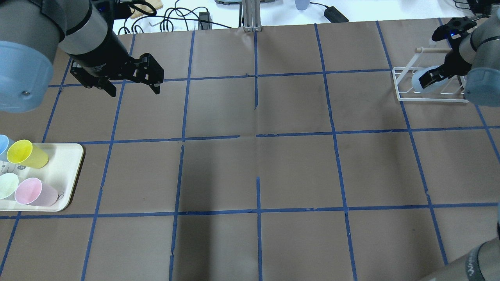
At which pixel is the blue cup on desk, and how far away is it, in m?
(302, 5), 1.191 m
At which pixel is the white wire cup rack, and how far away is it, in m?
(420, 51), 0.778 m
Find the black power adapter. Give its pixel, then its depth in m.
(331, 13), 1.164 m
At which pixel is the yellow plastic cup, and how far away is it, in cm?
(23, 152), 85.8 cm
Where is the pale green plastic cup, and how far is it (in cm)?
(9, 182), 81.0 cm
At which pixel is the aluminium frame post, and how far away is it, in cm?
(252, 10), 97.7 cm
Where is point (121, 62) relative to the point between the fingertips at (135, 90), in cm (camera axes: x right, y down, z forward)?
2.8, -2.4, -12.0
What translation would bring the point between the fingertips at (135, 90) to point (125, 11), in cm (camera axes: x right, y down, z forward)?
3.0, -11.1, -11.3
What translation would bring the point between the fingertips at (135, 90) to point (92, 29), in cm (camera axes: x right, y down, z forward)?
2.3, -4.8, -19.3
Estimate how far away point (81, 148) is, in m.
0.90
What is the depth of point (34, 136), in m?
0.93
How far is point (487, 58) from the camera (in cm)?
49.4
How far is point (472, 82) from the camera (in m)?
0.50
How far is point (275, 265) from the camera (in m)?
0.72
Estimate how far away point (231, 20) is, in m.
1.22
